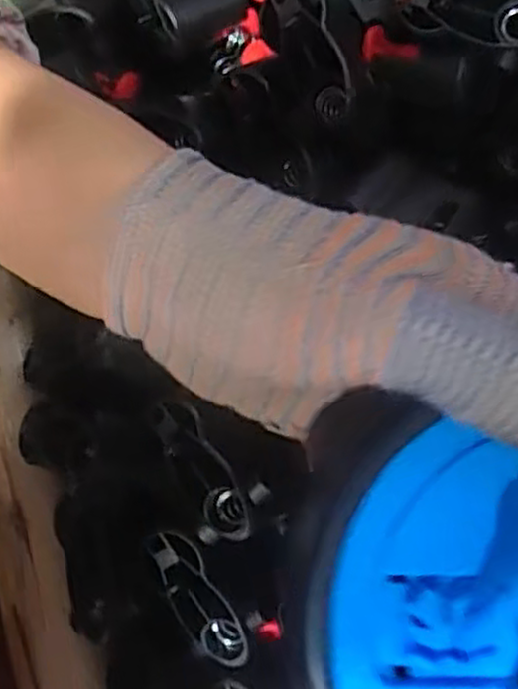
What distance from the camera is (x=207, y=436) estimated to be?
0.30 meters

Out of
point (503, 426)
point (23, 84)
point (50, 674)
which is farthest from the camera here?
point (50, 674)

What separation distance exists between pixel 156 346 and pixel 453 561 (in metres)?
0.09

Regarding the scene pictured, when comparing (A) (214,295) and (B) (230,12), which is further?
(B) (230,12)

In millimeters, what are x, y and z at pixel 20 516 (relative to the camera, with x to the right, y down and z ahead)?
(-109, 77, 343)

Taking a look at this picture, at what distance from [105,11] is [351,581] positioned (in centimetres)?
28.5

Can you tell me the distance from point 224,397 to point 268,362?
0.128ft

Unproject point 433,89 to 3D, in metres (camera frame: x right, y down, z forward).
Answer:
(0.074, -0.108, 0.308)

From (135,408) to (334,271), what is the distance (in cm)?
16.5

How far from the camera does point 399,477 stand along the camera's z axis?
7.33 inches

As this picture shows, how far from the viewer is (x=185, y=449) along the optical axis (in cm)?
30.4

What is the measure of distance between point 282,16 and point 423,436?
0.19 m

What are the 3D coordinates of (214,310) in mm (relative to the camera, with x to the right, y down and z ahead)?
(-11, -8, 177)

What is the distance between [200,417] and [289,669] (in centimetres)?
13.3

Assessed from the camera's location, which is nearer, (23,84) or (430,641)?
(430,641)

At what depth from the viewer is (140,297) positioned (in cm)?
19.6

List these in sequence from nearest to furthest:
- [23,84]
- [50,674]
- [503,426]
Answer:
[503,426]
[23,84]
[50,674]

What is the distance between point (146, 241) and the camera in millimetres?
181

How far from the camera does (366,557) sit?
0.19m

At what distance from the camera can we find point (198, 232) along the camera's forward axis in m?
0.18

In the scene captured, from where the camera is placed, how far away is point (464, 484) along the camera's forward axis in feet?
0.62

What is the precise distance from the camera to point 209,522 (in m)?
0.30
